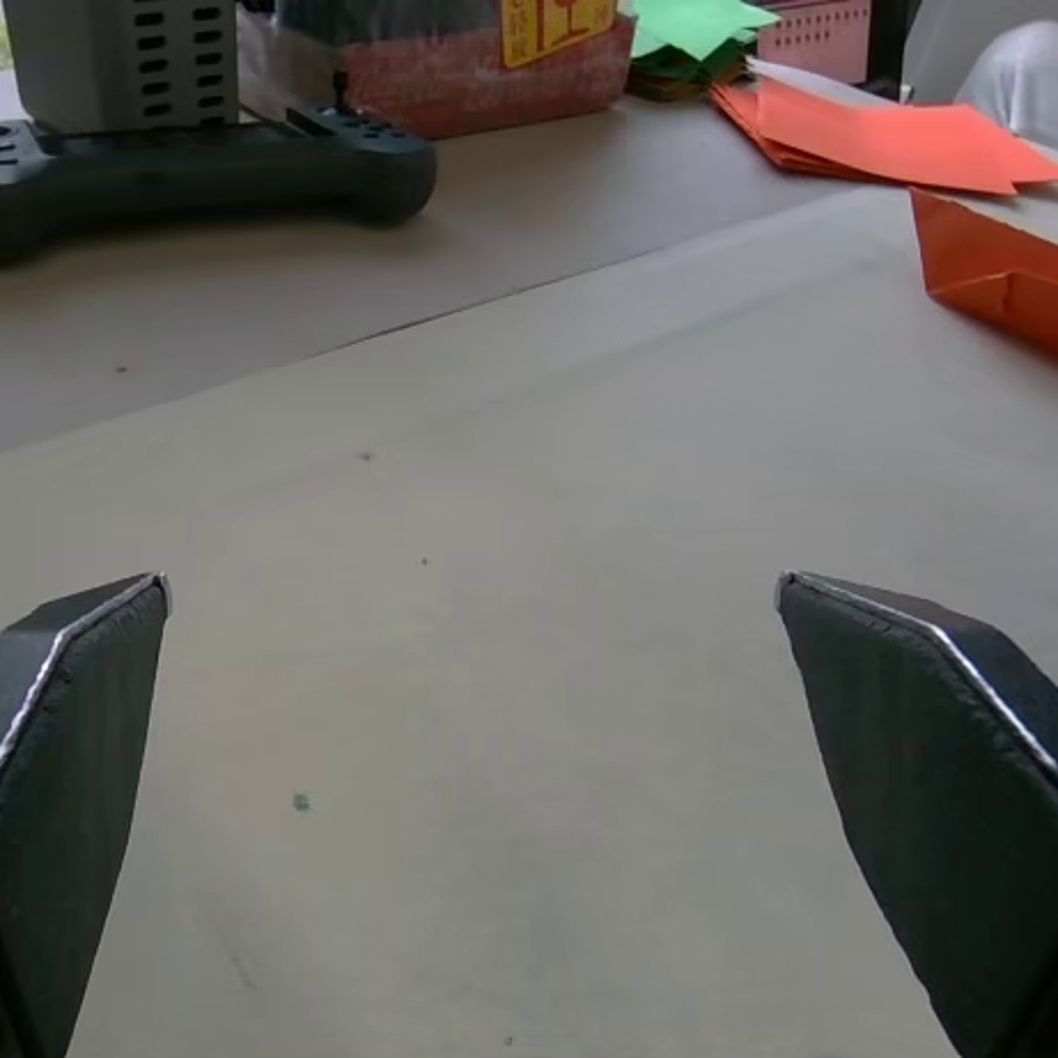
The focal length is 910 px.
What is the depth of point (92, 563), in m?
0.221
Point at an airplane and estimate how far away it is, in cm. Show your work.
Position in the image: (1024, 288)
Edge pixels: (1007, 332), (1047, 240)
Apparent span = sqrt((1047 - 1007)^2 + (332 - 240)^2) = 100 px
True span: about 3.6 cm
Distance from the camera = focal length * true span / apparent span = 910 * 3.6 / 100 = 32.8 cm
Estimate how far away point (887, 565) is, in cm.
22.8
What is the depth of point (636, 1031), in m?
0.138
